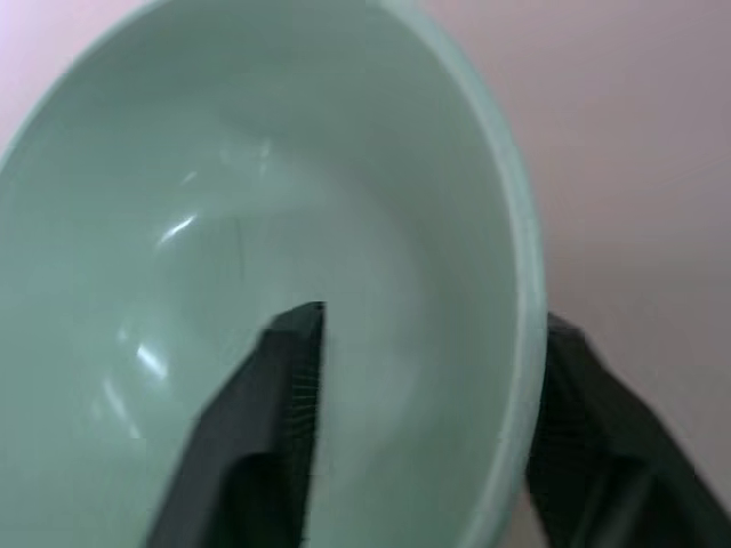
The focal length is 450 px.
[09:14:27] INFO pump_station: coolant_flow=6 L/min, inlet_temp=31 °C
what is distance of pixel <126, 339> to the camera
Use a full sentence.
The z-distance from the camera to pixel <126, 339> is 0.136 metres.
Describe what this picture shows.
A close-up of a shiny pale green bowl on a plain pinkish surface, with a dark gripper's fingers on either side of its rim.
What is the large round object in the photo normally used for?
It is normally used for holding or serving food.
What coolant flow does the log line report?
6 L/min
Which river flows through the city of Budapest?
The Danube flows through Budapest.
Pixel <523, 425> or the green bowl near <286, 227>, which one's closer? Use a full sentence.
Between the green bowl near <286, 227> and pixel <523, 425>, the one closer to the camera is pixel <523, 425>.
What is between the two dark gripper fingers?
The rim of the bowl
Looking at this photo, what's the depth of pixel <328, 320>? Use a full sentence.
In camera coordinates, pixel <328, 320> has a depth of 0.116 metres.
